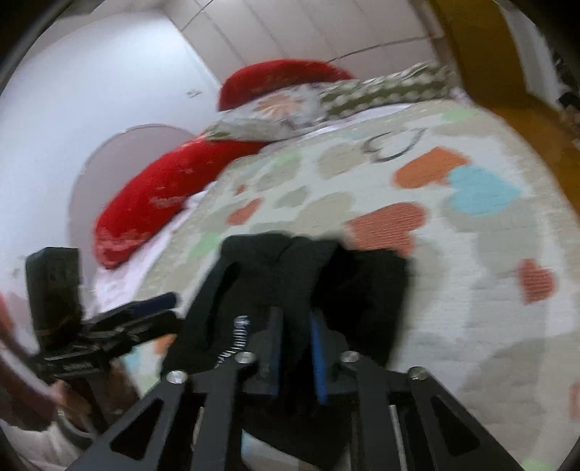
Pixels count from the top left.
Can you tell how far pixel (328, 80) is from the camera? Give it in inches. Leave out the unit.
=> 28.5
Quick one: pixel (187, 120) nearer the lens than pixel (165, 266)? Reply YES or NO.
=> NO
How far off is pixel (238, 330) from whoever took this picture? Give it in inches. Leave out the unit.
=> 5.8
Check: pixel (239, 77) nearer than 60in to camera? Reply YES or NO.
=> YES
